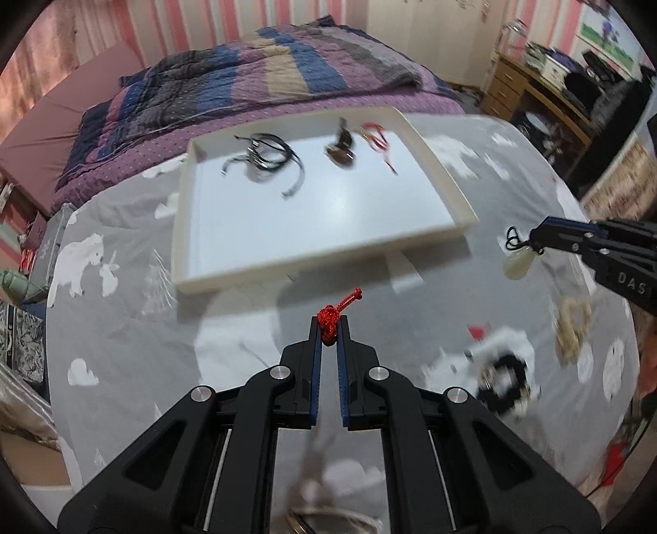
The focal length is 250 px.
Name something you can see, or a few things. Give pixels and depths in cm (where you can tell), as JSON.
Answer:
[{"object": "grey bear-print cover", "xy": [123, 329], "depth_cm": 21.2}, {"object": "red knotted cord", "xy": [331, 318]}]

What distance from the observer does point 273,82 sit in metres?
0.885

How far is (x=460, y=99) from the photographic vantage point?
0.957 m

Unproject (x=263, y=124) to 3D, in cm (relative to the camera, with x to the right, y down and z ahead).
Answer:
(-9.4, -20.1, 32.4)

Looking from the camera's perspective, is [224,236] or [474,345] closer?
[474,345]

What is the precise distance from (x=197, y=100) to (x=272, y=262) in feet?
3.601

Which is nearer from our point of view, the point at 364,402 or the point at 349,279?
the point at 364,402

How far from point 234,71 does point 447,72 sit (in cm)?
223.8

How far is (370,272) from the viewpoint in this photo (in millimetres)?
253

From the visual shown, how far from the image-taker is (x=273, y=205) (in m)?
0.289

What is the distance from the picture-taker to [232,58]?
1059 mm

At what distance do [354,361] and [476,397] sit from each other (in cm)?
19.7

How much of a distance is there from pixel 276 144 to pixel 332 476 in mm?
407

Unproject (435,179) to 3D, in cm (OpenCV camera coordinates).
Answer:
(14.4, -11.1, 30.8)

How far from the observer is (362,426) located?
0.063 metres

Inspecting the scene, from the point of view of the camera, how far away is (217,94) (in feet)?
2.848

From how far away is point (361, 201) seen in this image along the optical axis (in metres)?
0.295

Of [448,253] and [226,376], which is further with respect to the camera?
[448,253]
